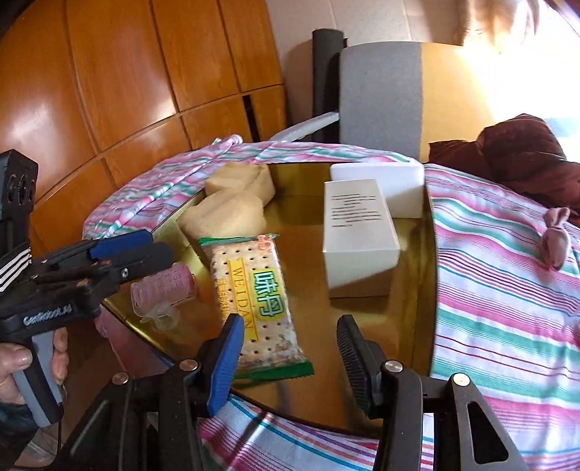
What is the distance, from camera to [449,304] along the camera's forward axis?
157mm

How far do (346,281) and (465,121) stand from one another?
0.88 meters

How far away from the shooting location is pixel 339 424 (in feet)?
0.35

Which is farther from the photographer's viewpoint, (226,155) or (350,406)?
(226,155)

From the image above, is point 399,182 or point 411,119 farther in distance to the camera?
point 411,119

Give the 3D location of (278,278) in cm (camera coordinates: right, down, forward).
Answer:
(-0.8, 2.8, 15.6)

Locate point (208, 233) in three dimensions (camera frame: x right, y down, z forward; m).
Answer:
(-0.065, -0.003, 0.185)

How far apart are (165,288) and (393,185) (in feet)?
0.77

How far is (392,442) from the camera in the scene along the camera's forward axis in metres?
0.04

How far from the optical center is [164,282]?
0.19 metres

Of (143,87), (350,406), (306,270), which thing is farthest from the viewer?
(143,87)

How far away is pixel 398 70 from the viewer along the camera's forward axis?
70.0 cm

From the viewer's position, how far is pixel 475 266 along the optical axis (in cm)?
18.1

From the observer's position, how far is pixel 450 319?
0.15m

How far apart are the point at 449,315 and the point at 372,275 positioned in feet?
0.25

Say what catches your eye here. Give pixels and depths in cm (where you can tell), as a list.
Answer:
- clear pink clip-like holder (163,289)
- WEIDAN cracker pack (259,294): 14.8 cm
- round gold tray (367,305): 17.1 cm
- white box (357,227): 15.8 cm
- white block (390,181): 21.8 cm

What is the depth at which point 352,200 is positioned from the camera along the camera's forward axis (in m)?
0.18

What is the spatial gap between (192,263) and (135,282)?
0.07m
